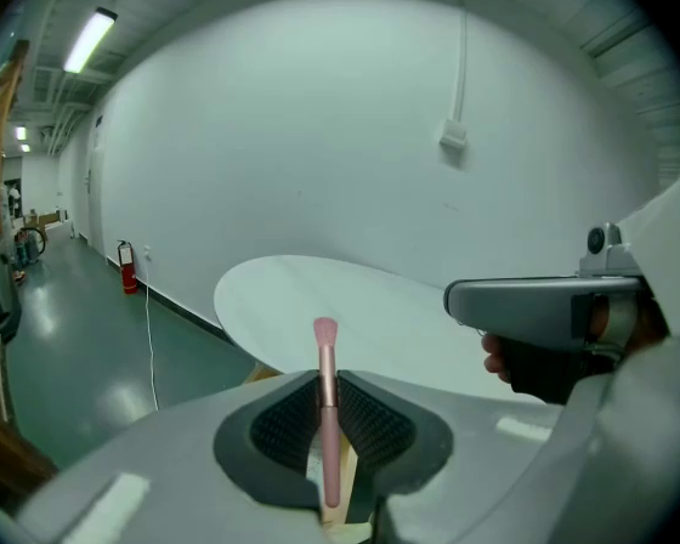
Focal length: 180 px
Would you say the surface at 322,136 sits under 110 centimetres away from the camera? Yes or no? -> yes
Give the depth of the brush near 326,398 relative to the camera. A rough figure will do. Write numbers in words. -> ten centimetres
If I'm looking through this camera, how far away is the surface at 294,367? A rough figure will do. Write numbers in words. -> twenty centimetres
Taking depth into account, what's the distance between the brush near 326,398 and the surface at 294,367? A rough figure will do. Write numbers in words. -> twelve centimetres
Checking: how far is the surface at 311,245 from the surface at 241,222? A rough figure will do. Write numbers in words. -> thirty-seven centimetres
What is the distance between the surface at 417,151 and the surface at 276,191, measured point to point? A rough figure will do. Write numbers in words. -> fifty-seven centimetres
